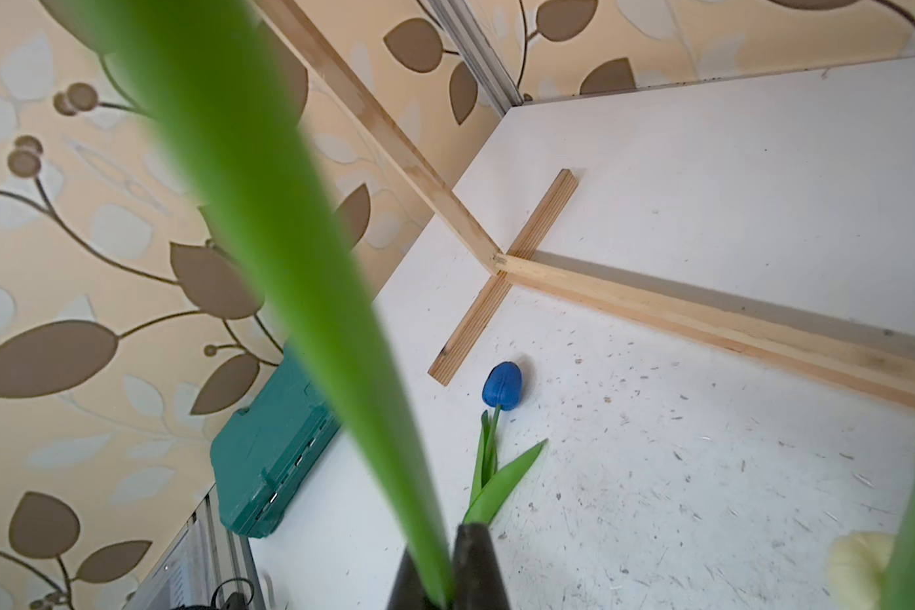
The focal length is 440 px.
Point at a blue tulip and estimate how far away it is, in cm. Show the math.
Position in the image: (502, 387)
Edges: (498, 408), (509, 361)
Span in the image = sqrt((509 - 498)^2 + (408 - 361)^2) = 48 px
Physical span ≈ 4.1 cm
Depth = focal length * physical span / span in the image = 440 * 4.1 / 48 = 37.6 cm
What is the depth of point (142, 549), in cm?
65.8
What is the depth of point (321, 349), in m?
0.053
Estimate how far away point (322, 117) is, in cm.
61.7
